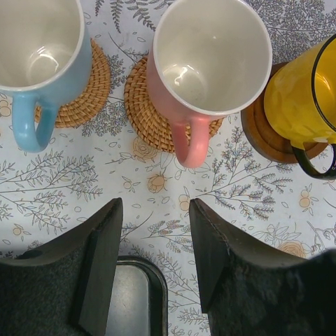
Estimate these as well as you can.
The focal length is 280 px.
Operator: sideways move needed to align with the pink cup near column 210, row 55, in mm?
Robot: 47mm to the right
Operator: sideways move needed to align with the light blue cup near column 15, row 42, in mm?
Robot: 117mm to the left
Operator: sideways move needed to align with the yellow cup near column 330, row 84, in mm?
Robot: 181mm to the right
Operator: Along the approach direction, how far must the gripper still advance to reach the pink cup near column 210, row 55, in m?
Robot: 0.15m
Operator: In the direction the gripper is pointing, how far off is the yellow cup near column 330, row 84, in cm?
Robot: 17cm
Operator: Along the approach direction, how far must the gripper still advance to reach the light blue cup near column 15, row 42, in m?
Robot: 0.14m
